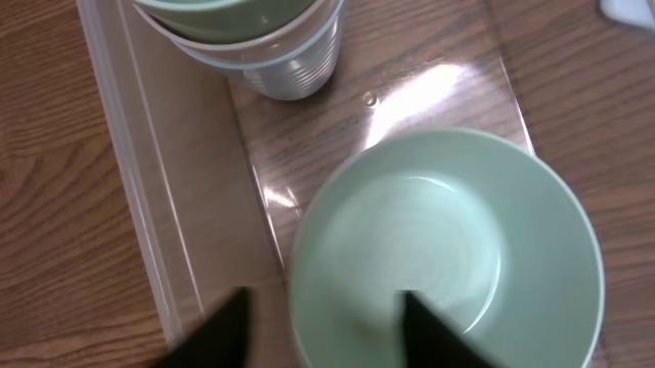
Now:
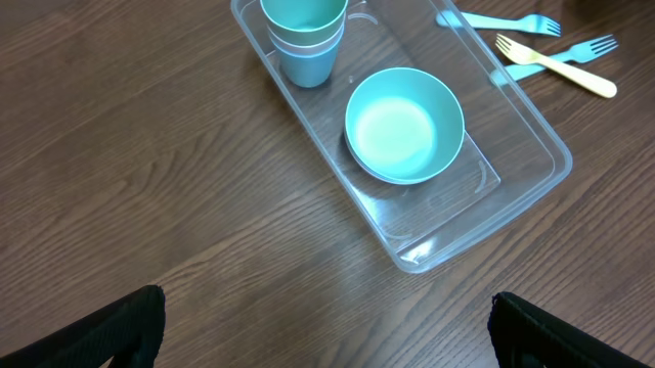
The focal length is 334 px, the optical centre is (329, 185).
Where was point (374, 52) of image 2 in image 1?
[436, 49]
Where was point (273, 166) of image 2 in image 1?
[185, 232]
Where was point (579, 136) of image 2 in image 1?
out of view
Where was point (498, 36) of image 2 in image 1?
out of view
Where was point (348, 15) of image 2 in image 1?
out of view
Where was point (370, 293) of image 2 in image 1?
out of view
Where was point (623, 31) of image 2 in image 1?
out of view
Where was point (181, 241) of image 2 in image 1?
[17, 315]
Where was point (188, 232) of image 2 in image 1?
[30, 304]
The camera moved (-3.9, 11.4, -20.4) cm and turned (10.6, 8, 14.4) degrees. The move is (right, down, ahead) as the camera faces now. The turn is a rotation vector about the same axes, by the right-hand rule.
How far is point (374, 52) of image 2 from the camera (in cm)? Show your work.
Match in image 1: (436, 49)
Lens distortion: small
With the camera's turn undone = (436, 49) rotated by (-10.6, -8, -14.4) degrees = (356, 104)
Shift in y = 104 - 52 = 52 px
Pixels from centre = 104 - 185 = -81 px
Depth = (focal length * move down - pixels from centre * move ahead) / shift = (334 * 11.4 - (-81) * (-20.4)) / 52 = (3807.6 - 1652.4) / 52 = 2155.2 / 52 = 41.4 cm
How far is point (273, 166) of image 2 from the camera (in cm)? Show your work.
Match in image 1: (185, 232)
Lens distortion: small
With the camera's turn undone = (185, 232) rotated by (-10.6, -8, -14.4) degrees = (143, 349)
Shift in y = 349 - 166 = 183 px
Pixels from centre = 349 - 185 = 164 px
Depth = (focal length * move down - pixels from centre * move ahead) / shift = (334 * 11.4 - 164 * (-20.4)) / 183 = (3807.6 - (-3345.6)) / 183 = 7153.2 / 183 = 39.1 cm
